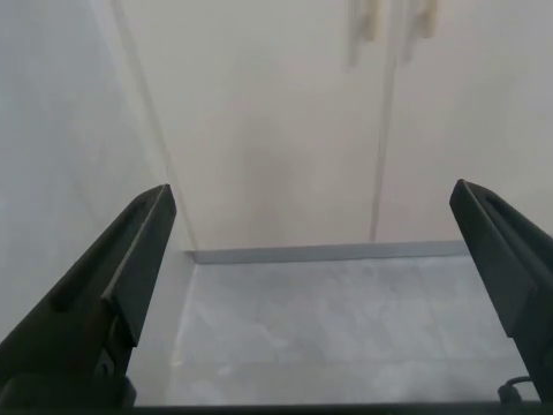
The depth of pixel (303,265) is 930 mm.
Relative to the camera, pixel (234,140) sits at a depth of 654 mm.
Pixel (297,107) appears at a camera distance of 620 mm.
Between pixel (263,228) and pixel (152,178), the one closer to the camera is pixel (152,178).
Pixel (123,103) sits 589 mm from the camera.
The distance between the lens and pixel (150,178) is 675 mm.
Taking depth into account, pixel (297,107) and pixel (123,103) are 276 mm apart.
